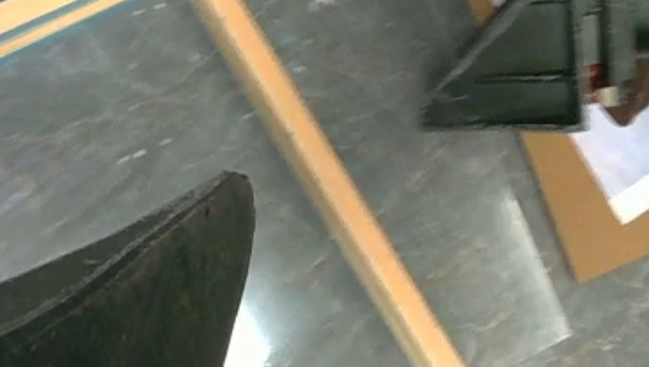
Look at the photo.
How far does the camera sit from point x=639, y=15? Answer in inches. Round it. 12 inches
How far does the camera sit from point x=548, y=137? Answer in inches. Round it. 17 inches
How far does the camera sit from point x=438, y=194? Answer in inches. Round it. 16 inches
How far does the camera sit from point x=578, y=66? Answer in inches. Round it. 13 inches
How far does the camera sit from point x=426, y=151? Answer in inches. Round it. 16 inches
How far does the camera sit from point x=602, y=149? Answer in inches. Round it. 17 inches
